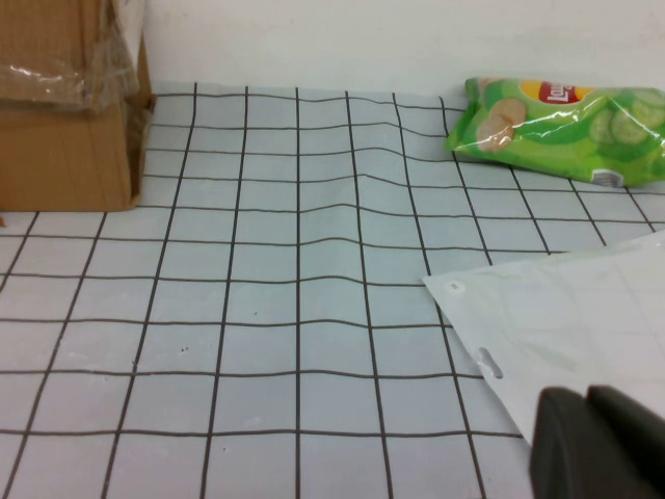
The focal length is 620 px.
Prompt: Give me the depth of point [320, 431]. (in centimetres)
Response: 31.9 cm

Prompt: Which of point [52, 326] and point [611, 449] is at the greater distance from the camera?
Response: point [52, 326]

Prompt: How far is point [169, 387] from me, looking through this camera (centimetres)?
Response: 32.9 cm

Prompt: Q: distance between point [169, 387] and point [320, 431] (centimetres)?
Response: 8.2 cm

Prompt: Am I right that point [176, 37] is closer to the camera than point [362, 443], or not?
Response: no

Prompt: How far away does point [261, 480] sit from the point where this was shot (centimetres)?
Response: 29.8 cm

